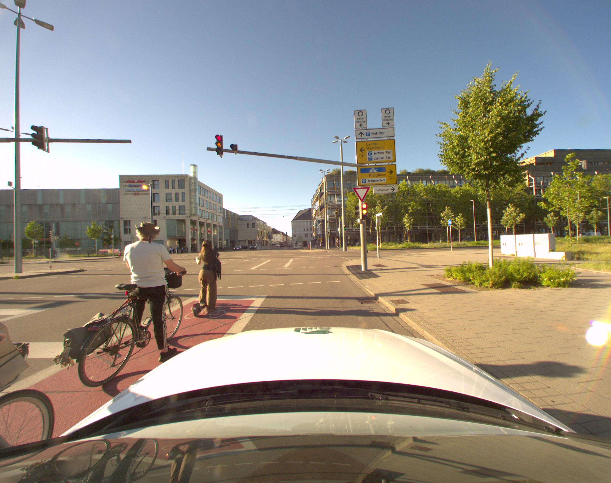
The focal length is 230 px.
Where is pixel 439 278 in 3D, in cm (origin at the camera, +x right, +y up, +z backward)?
(446, -132, -789)

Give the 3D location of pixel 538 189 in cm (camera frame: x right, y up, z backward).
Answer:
(6989, 1545, -6999)

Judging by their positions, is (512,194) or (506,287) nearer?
(506,287)

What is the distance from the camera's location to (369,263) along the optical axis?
1423cm

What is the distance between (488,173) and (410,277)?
13.6ft

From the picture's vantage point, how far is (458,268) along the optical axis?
733cm

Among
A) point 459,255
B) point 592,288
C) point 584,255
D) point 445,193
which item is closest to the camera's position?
point 592,288

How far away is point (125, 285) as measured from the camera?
268 centimetres

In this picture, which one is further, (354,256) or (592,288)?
(354,256)

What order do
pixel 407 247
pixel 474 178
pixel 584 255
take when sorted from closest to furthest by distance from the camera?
1. pixel 474 178
2. pixel 584 255
3. pixel 407 247

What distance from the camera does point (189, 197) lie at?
62834 millimetres

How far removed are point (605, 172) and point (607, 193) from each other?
21.5 metres

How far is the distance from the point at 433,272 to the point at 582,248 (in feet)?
52.0

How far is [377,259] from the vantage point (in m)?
17.1

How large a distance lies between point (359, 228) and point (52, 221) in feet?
267

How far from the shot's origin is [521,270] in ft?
20.9

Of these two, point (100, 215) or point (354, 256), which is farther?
point (100, 215)

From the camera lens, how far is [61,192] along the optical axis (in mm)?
59217

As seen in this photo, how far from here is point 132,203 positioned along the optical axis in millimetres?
60467

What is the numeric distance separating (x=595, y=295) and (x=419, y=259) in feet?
35.4

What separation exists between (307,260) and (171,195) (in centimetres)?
5851

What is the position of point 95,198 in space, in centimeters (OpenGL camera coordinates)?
(-5613, 1066, -5988)

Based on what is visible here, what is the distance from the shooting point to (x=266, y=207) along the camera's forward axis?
34153 mm
